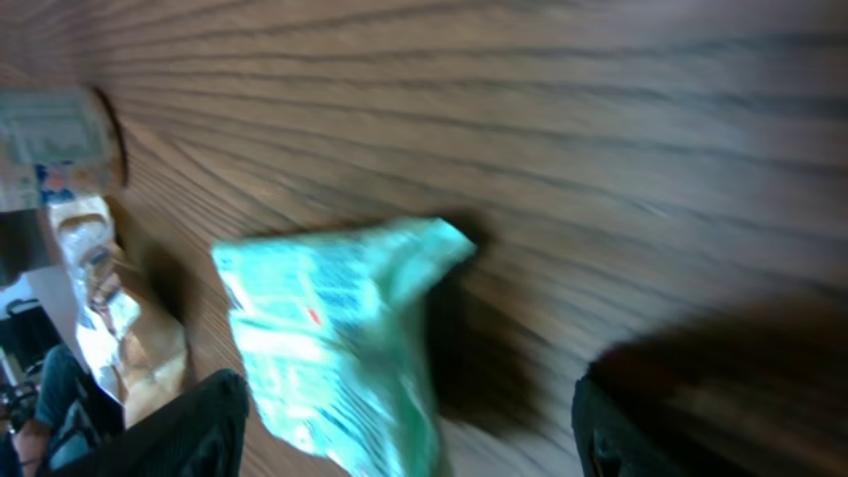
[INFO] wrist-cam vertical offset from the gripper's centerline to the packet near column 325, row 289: 0.4 inches up
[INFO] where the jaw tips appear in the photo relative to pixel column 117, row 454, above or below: above
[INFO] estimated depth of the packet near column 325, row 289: 4.6 inches
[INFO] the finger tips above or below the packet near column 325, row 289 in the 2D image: below
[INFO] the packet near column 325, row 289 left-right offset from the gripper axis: 1.0 inches to the left
